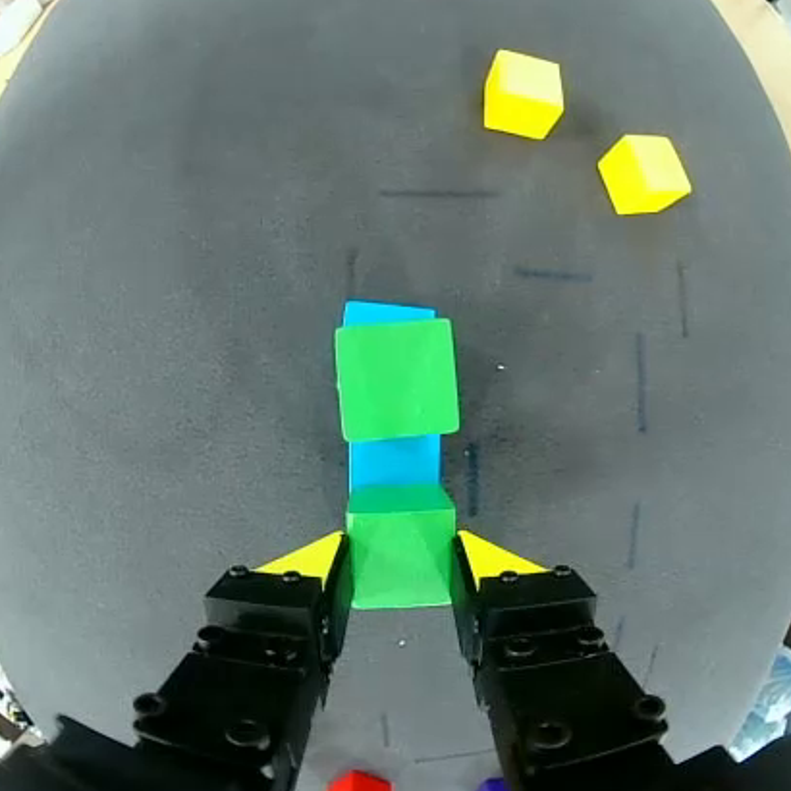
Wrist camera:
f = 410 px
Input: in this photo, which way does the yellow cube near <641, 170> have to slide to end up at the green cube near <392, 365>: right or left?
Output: Left.
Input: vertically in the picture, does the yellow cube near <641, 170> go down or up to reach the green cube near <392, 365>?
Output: Down.
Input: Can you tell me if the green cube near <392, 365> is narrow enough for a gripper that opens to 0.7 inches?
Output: No.
